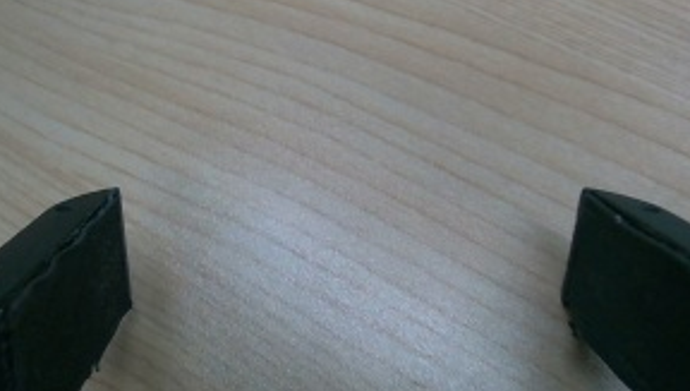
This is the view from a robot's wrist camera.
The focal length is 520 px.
Operator: Give the 3D distance separating the point at (499, 41) and the point at (137, 310). No need to be exact.
Robot: 4 in
Operator: Is the point at (17, 267) nearer the camera than the point at (499, 41), or is it the reverse?
Robot: The point at (17, 267)
Operator: Next, the distance between the point at (542, 363) and the point at (569, 137). No need to be exact.
Robot: 2 in
Operator: Tell me if the point at (374, 188) is nearer to the camera than 1.8 in.
Robot: No
Operator: How far off is the point at (195, 257) from whoever took this picture? No need to be exact.
Robot: 4 in
Operator: distance from camera to the point at (137, 310)? No need to be exact.
Robot: 4 in
Operator: Checking: how far is the point at (569, 137) from my camera right now? No need to be exact.
Robot: 5 in
Operator: How far is it from the point at (17, 267) over to the point at (374, 188)? No need to be exact.
Robot: 3 in
